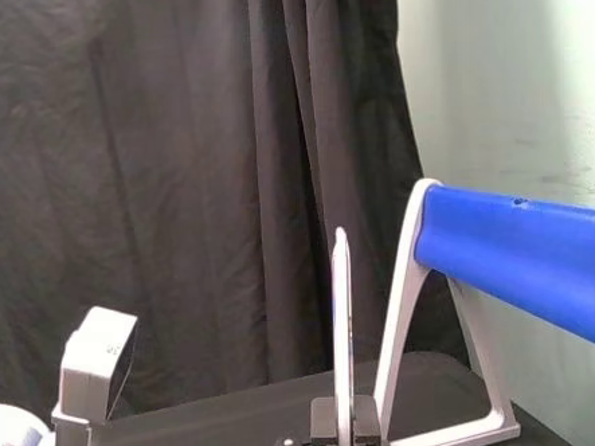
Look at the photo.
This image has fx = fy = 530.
**Question:** Depth estimate for point column 501, row 177, please. Report lengths in cm. Round it. Use a full sentence.
**Answer:** From the viewpoint of this photo, point column 501, row 177 is 101cm away.

**Question:** Compare the depth of point column 504, row 328 and point column 556, row 309; which is closer to the camera? Use a full sentence.
**Answer:** Weighing point column 504, row 328 against point column 556, row 309 for camera distance, the nearer is point column 556, row 309.

**Question:** Work out which of point column 575, row 376 and point column 241, row 8 is closer to the camera. Use a full sentence.
**Answer:** In the depth comparison of point column 575, row 376 and point column 241, row 8, the closer one is point column 575, row 376.

**Question:** I need the actual distance from point column 556, row 309 to point column 501, row 177, not the on-screen one. Report lengths in cm. Round it. Use a full sentence.
**Answer:** In the real scene, point column 556, row 309 and point column 501, row 177 are separated by 76cm, point to point.

**Question:** what is distance of point column 110, row 66 to the camera
Report lengths in cm. Round it. Use a full sentence.
**Answer:** Point column 110, row 66 sits 115cm from the camera.

**Question:** Estimate how far point column 110, row 66 lies from point column 241, row 8 in the physical scene. Report lengths in cm. Round it. Use a full sentence.
**Answer:** The distance of point column 241, row 8 from point column 110, row 66 is about 32cm.

**Question:** how about point column 270, row 269, is it farther than 60cm from the camera
**Answer:** yes

